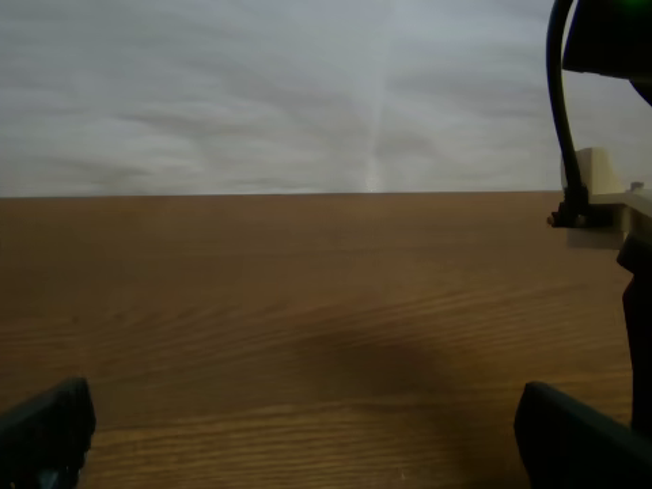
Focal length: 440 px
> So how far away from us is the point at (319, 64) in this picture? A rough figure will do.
23 inches.
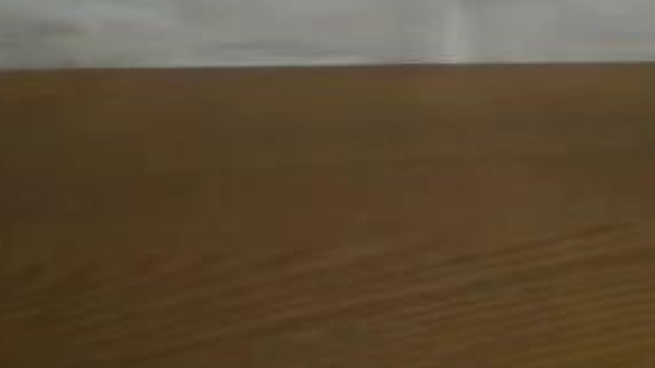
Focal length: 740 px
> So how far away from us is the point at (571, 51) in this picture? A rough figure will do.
28 inches.
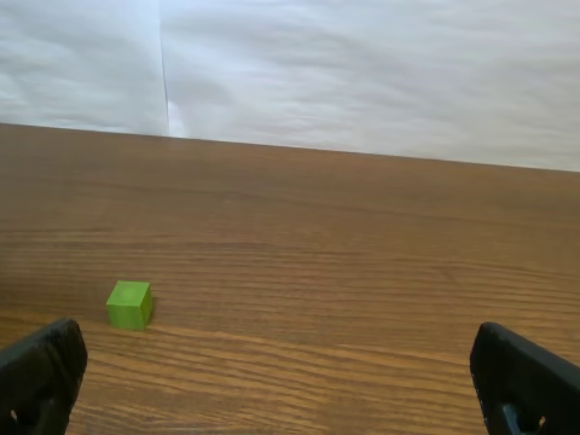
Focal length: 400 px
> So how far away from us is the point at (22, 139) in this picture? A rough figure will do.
23 inches.
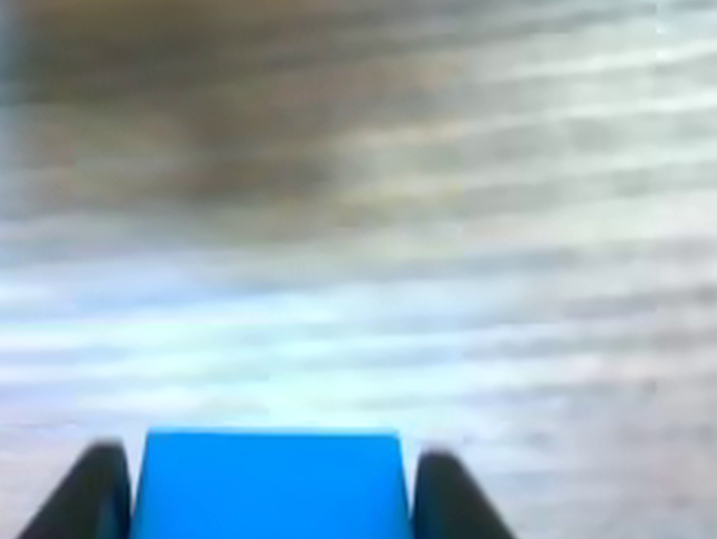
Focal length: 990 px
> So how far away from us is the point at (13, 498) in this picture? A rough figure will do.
7 inches.
